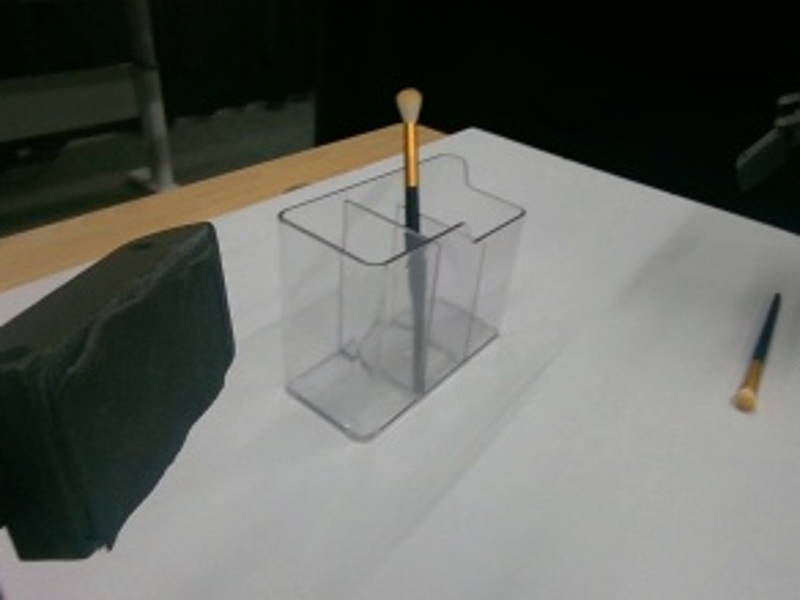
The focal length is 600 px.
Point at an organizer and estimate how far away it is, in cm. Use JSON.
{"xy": [395, 300], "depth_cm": 25.7}
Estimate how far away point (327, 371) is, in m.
0.28
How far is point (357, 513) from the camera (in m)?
0.26
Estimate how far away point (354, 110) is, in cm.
154.8
